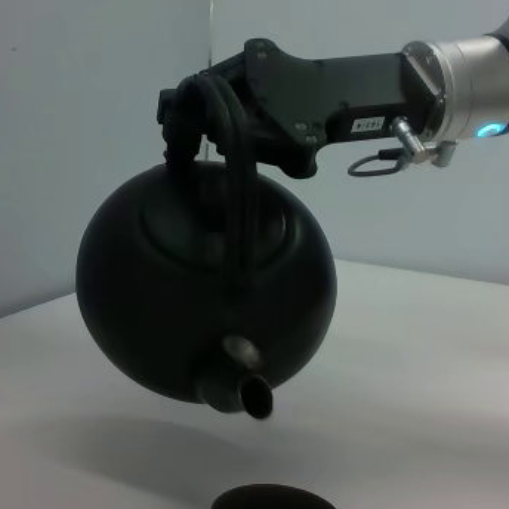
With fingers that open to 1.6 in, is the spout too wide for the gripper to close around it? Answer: No
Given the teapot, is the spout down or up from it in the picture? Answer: Down
